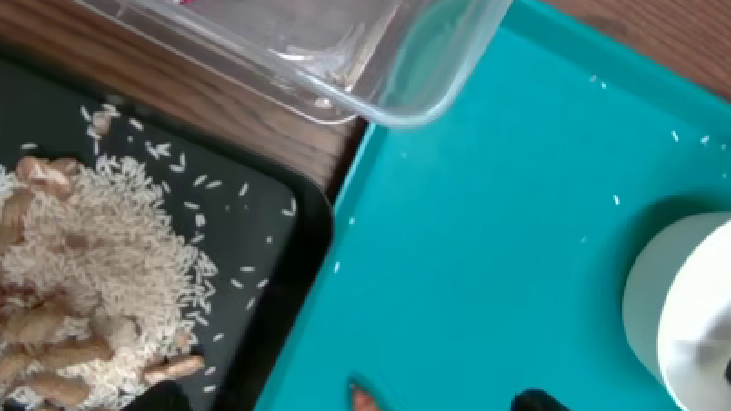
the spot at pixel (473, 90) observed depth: 29.7 centimeters.
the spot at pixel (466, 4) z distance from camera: 20.5 centimeters.
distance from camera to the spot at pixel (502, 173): 30.8 centimeters.
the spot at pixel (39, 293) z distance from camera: 25.1 centimeters.
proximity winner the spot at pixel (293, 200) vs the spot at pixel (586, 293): The spot at pixel (293, 200).
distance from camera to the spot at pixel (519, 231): 31.6 centimeters.
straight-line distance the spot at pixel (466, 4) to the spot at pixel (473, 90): 9.5 centimeters.
